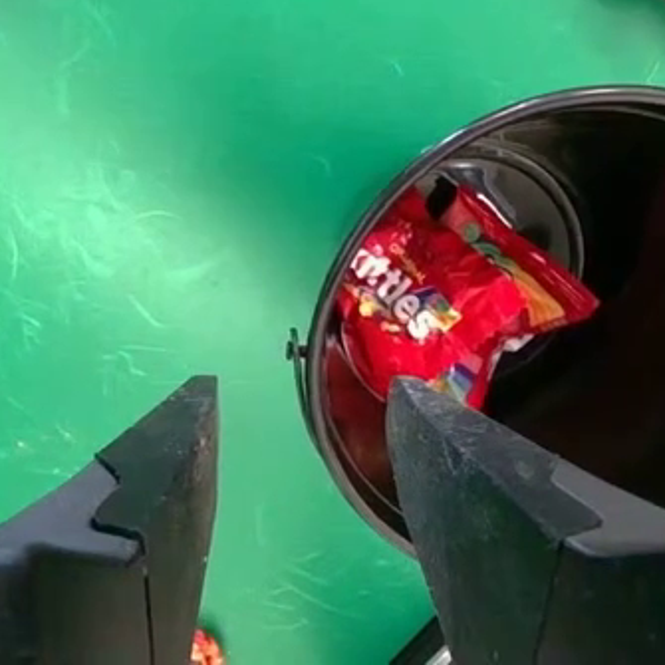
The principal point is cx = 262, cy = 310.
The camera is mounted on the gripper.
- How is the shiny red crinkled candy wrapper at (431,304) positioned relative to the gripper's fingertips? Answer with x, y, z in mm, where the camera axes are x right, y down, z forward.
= (53, -18, 132)
